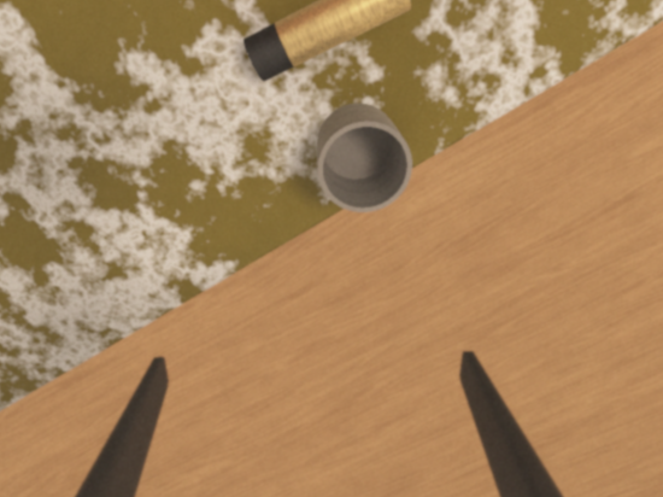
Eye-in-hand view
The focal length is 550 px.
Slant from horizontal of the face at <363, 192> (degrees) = 89°
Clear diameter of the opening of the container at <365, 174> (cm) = 3.4 centimetres
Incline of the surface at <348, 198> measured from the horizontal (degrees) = 89°
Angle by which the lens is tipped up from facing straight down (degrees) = 27°
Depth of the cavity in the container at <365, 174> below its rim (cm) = 3.3 centimetres
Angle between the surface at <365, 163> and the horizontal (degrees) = 0°
